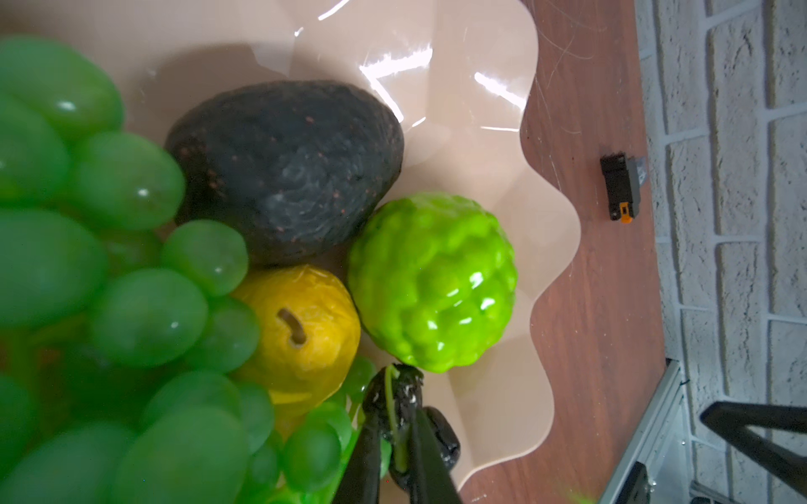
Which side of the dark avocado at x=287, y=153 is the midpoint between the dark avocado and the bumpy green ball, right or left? Right.
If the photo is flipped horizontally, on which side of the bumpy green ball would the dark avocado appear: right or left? Right.
